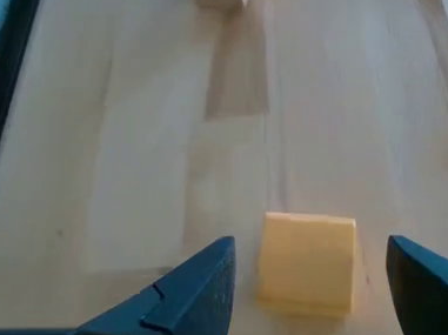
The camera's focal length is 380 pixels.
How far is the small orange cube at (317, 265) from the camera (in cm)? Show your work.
Actual size ≈ 3.2 cm
Endpoints: (258, 261), (357, 269)
Size in pixels = √((357 - 258)² + (269 - 261)²) = 99 px
Depth = focal length × actual size / size in pixels = 380 × 3.2 / 99 = 12.3 cm
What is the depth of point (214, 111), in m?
0.183
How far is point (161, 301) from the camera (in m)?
0.068
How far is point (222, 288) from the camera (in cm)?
8.9
